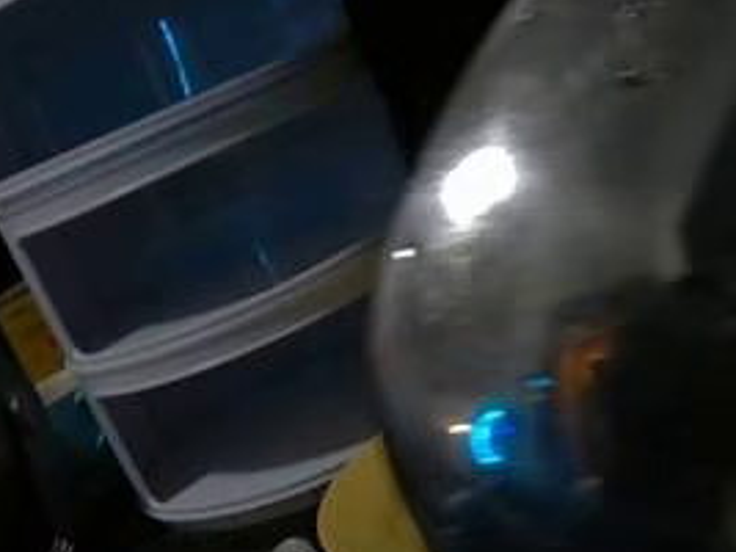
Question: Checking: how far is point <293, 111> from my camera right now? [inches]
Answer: 22.4

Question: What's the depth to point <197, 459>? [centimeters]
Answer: 61.8

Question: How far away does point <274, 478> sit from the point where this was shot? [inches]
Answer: 23.3

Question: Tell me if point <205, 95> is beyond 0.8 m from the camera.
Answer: no

